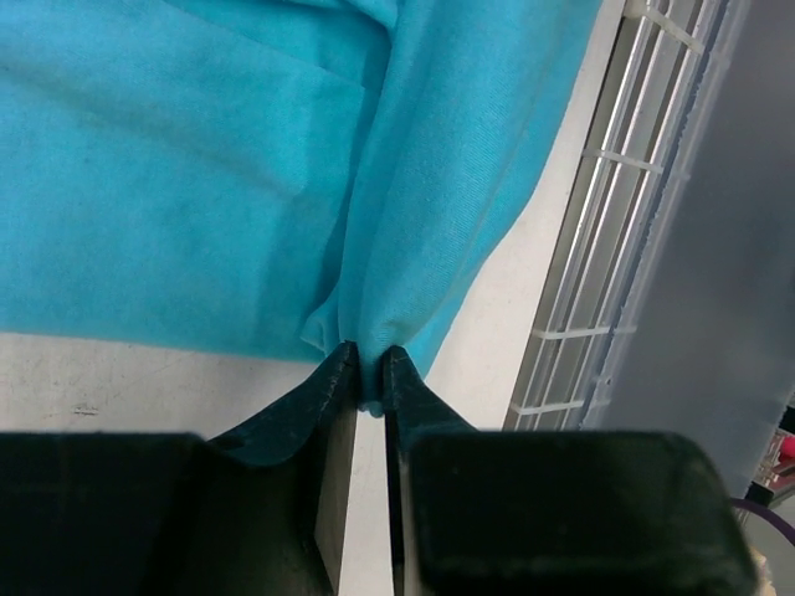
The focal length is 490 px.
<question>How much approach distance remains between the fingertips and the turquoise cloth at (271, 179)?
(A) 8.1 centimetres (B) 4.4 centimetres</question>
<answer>B</answer>
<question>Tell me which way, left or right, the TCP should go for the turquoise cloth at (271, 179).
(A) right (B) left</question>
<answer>B</answer>
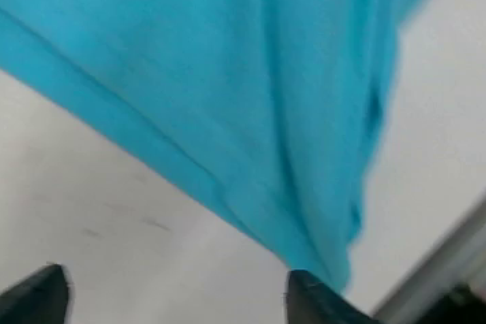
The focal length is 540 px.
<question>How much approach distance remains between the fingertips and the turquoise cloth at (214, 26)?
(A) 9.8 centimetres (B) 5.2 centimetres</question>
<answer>A</answer>
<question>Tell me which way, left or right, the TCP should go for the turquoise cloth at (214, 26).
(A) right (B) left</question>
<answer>A</answer>
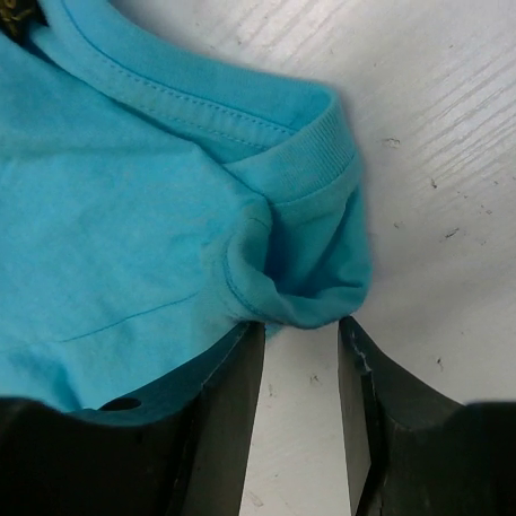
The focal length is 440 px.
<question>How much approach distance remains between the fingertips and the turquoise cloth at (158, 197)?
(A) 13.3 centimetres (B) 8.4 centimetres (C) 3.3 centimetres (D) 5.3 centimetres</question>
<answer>C</answer>
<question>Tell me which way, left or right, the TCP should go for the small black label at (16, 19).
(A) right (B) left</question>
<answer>B</answer>
